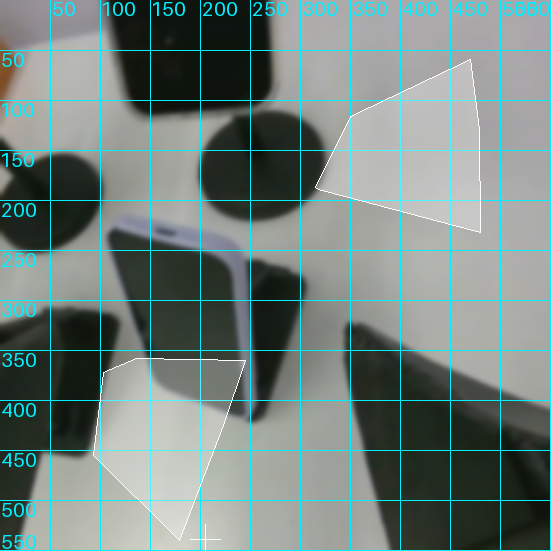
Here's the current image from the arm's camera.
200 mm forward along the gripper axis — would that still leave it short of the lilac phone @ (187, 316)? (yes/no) No
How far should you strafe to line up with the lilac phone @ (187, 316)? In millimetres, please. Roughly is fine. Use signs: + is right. -9
